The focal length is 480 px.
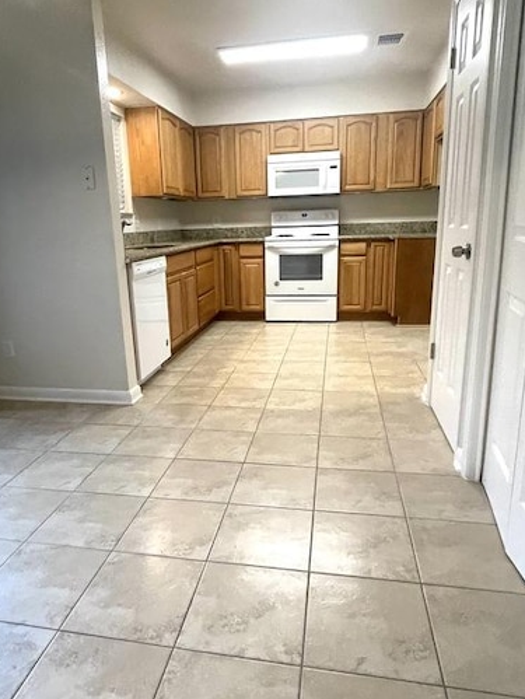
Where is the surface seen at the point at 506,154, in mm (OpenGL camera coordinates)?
(889, 717, -1798)

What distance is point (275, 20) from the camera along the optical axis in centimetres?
339

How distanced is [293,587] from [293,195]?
4542mm

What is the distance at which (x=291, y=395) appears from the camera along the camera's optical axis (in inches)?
124

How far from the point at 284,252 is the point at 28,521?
387 centimetres

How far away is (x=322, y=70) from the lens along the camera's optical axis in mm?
4661

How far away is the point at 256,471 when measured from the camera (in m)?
2.19

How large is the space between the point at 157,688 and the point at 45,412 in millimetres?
2129

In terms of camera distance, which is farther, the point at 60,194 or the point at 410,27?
the point at 410,27

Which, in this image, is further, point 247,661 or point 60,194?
point 60,194

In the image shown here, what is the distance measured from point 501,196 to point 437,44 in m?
3.04

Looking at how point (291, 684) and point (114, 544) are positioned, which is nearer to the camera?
point (291, 684)

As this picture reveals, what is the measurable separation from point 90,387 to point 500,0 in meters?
2.81

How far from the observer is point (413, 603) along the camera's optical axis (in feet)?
4.74

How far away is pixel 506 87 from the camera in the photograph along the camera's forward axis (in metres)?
1.75

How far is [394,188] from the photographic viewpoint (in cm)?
516

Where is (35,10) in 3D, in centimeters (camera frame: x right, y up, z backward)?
(-122, 181, -246)

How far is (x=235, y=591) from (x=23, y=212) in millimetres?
2501

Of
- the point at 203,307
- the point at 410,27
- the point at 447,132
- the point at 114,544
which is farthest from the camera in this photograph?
the point at 203,307

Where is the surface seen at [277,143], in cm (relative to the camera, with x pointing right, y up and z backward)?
(15, 225, -518)

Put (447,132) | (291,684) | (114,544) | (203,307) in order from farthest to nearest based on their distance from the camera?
(203,307) > (447,132) > (114,544) > (291,684)

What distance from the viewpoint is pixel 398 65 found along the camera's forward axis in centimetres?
460

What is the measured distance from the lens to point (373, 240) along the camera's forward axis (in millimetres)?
5053
